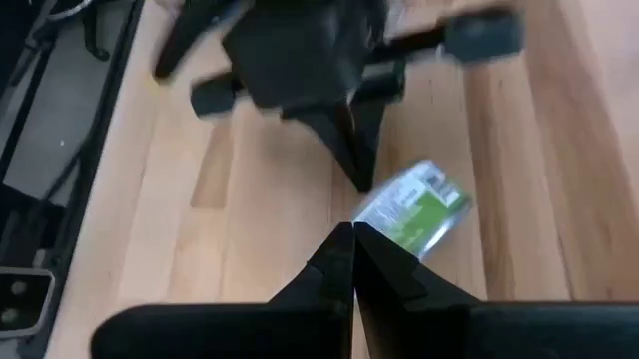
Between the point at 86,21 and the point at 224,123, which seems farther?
the point at 86,21

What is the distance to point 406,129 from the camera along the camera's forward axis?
0.24 m

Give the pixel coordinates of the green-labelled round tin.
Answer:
(411,216)

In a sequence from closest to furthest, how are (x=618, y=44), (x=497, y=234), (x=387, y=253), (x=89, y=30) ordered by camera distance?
(x=387, y=253), (x=497, y=234), (x=618, y=44), (x=89, y=30)

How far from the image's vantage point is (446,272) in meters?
0.20

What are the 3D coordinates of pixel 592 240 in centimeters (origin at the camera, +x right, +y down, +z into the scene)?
(15.9, 3.7, 19.1)

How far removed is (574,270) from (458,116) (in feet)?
0.39

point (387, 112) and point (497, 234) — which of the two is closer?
point (497, 234)

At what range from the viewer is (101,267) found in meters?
0.26

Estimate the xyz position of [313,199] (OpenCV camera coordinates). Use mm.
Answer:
(-9, 15, 237)

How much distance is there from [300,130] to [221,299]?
0.14 metres

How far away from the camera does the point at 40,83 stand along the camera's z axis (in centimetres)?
158.5

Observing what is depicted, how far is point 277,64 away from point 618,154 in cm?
22.1

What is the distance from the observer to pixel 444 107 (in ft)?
0.78

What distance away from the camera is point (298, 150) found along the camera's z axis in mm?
252

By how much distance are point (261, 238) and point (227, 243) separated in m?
0.03

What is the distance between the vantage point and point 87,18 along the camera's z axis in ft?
5.39

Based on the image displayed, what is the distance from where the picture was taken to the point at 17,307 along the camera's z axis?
0.741 ft
